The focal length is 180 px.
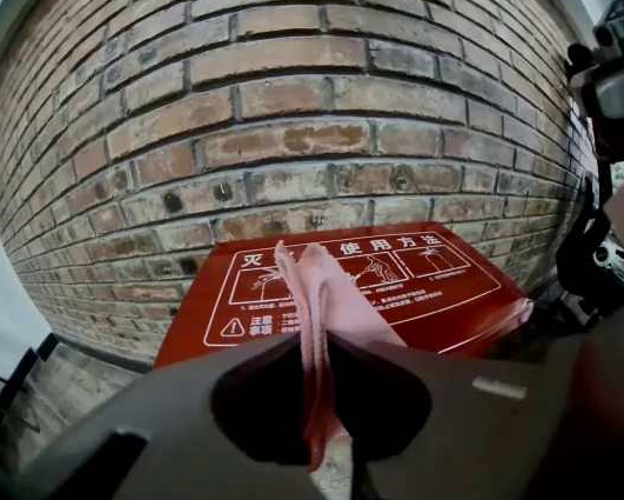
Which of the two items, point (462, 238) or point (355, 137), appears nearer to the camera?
point (355, 137)

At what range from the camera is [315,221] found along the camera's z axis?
27.0 centimetres

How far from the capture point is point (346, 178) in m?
0.24

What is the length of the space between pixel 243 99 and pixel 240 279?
225 mm

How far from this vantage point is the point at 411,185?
0.837 feet

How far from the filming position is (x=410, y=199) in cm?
26.7

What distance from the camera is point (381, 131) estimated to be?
0.21 meters

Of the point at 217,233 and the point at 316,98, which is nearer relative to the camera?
the point at 316,98

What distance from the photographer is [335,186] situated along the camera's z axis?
0.810 ft

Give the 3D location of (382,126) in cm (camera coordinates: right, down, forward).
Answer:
(10.0, -17.3, 20.9)

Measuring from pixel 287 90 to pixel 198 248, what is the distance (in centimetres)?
27.6

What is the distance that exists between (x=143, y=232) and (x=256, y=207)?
8.68 inches

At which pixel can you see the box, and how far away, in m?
[444, 290], 0.143 m

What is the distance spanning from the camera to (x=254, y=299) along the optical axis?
15.4cm

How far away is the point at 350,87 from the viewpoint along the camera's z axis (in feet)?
0.60

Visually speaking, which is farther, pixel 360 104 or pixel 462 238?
pixel 462 238

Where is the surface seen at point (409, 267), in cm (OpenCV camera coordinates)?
(10.3, 1.9, 17.4)

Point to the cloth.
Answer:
[324, 299]

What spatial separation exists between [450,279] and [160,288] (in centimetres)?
48.8
